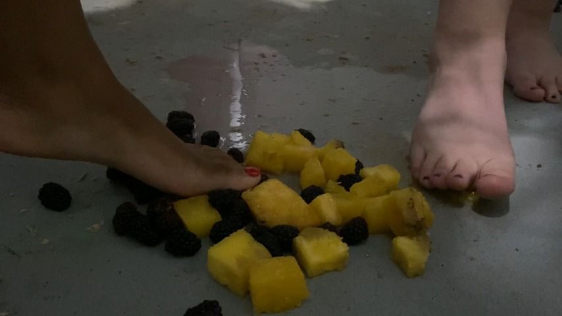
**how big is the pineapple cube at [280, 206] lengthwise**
2.3 in.

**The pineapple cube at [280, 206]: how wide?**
1.2 in.

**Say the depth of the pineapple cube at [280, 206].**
26.7 in.

